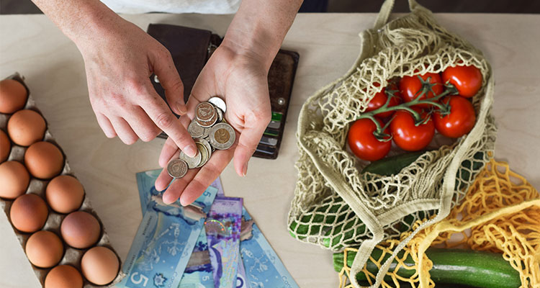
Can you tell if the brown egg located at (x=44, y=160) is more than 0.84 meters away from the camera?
No
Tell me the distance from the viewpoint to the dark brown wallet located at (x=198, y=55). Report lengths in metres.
0.659 meters
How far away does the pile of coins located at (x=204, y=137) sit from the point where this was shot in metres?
0.613 meters
